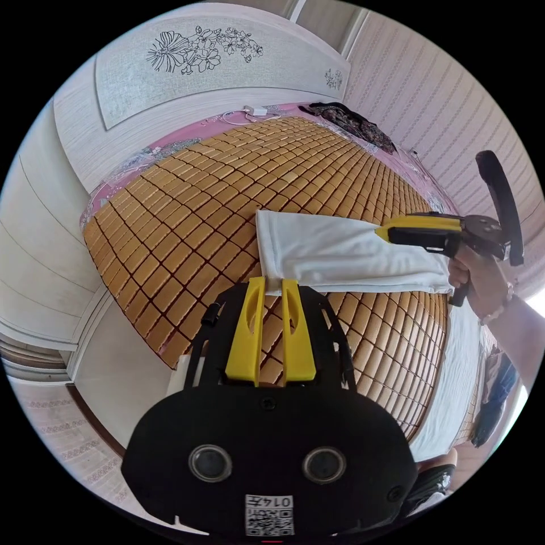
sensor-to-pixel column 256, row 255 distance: 8.0 in
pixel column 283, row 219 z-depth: 8.3 in
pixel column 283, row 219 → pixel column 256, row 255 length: 2.5 in
